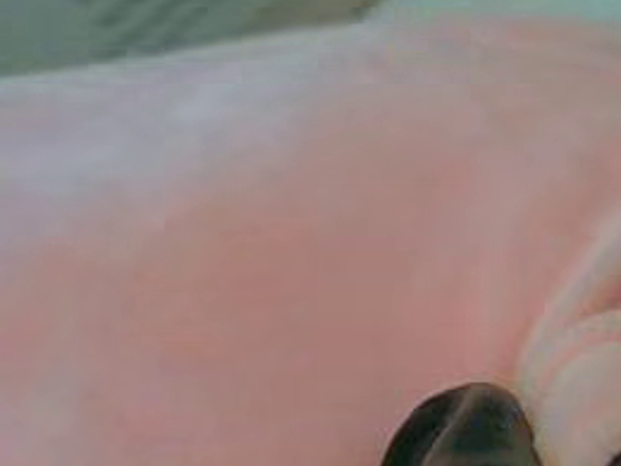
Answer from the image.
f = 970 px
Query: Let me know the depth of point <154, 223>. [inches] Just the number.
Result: 5.7
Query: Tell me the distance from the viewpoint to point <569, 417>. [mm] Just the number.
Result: 83
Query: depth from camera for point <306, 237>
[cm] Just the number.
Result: 14.1
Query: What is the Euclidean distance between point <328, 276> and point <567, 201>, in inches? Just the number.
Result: 1.5
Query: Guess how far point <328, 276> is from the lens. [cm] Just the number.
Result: 13.6
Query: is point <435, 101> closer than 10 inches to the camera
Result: yes
